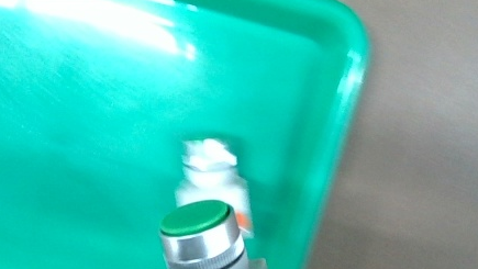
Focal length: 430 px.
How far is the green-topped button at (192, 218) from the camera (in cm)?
14.3
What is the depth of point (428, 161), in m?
0.265
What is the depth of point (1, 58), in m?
0.260
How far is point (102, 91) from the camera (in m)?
0.261
